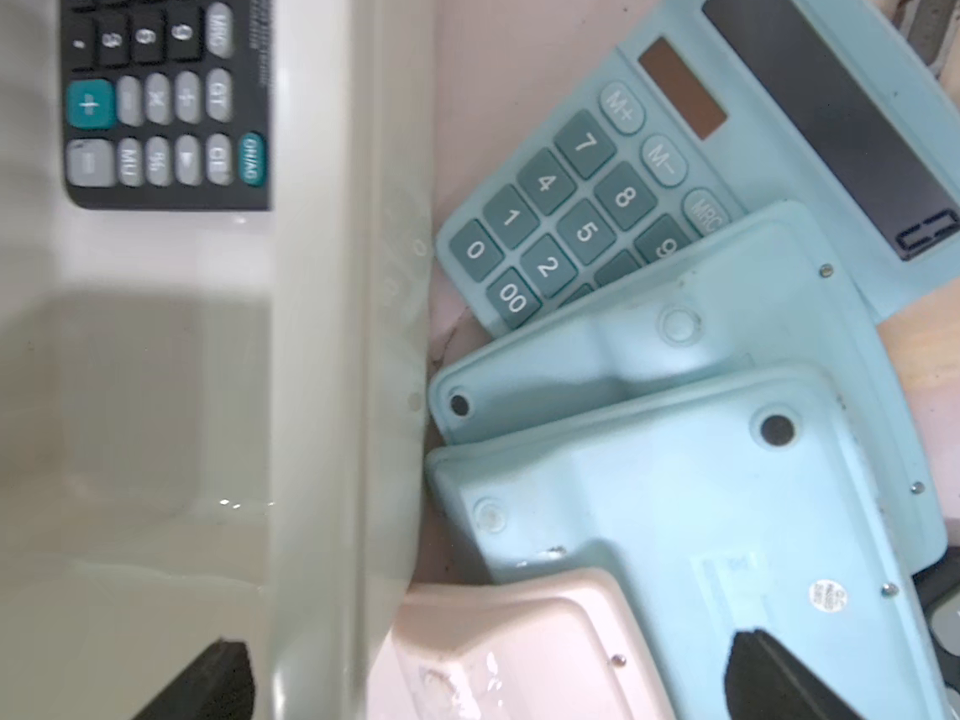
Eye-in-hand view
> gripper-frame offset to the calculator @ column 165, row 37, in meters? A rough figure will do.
0.12 to the left, 0.09 up, 0.17 forward
